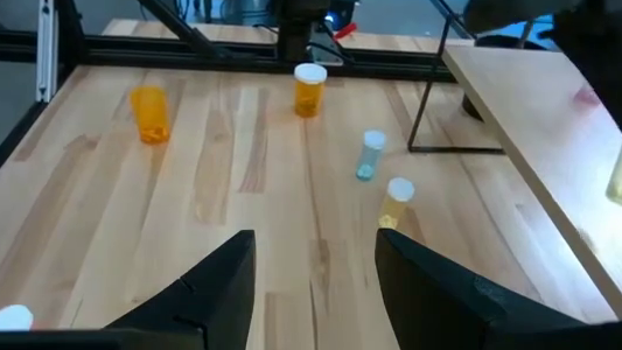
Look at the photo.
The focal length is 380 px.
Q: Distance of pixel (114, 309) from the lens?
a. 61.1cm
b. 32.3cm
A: b. 32.3cm
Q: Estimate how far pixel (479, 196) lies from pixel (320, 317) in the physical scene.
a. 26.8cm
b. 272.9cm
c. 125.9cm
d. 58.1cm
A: a. 26.8cm
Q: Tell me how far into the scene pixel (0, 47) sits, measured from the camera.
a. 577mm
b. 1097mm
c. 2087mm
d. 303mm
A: a. 577mm
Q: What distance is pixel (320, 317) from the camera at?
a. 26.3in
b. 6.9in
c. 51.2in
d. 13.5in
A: d. 13.5in
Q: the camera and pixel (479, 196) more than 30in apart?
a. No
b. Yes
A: a. No
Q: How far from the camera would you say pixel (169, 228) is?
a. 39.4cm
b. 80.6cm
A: a. 39.4cm
